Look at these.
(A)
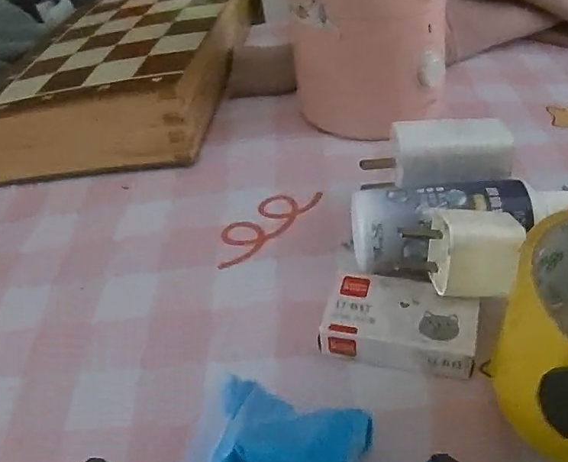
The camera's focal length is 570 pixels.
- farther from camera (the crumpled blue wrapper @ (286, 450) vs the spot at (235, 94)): The spot at (235, 94).
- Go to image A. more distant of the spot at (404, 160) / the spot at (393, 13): The spot at (393, 13).
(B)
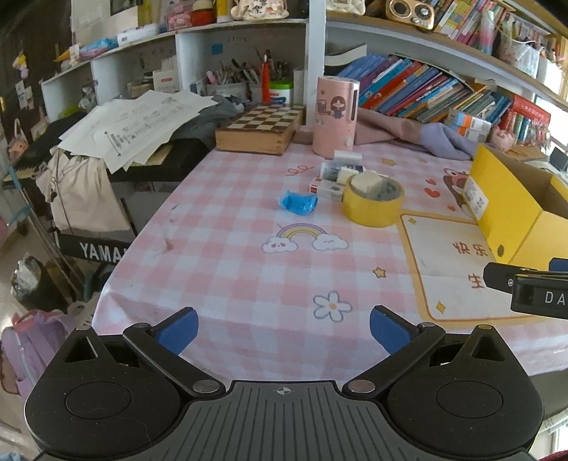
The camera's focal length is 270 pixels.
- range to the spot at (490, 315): 23.8 cm.
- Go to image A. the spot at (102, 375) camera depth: 20.7 cm.
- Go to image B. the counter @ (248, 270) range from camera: 29.6 cm.
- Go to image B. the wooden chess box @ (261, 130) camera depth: 51.3 cm.
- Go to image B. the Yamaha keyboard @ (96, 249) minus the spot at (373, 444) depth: 84.3 cm.
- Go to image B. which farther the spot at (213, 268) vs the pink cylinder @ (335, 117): The pink cylinder @ (335, 117).
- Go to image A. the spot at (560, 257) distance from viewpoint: 16.0 cm.
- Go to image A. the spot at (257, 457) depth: 15.3 cm.
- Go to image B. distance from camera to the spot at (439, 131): 58.0 cm.
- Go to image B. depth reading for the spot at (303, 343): 24.1 cm.
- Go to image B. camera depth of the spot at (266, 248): 32.3 cm.
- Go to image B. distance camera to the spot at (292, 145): 57.4 cm.
